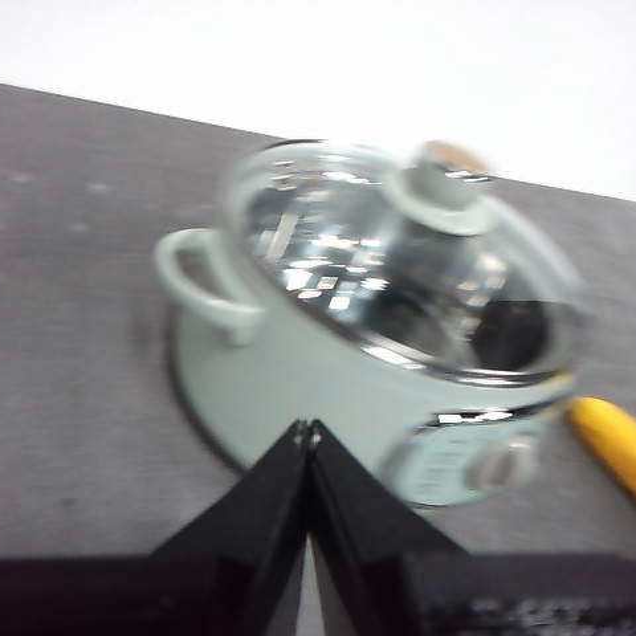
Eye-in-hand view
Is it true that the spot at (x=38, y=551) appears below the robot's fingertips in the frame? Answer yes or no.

yes

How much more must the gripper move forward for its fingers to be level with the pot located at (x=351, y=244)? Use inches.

12.9 in

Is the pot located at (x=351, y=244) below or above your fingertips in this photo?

above

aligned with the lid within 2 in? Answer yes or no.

no

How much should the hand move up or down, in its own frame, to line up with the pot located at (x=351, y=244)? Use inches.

down 1.3 in

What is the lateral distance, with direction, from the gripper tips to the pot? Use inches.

right 1.3 in

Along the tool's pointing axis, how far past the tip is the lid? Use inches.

13.1 in

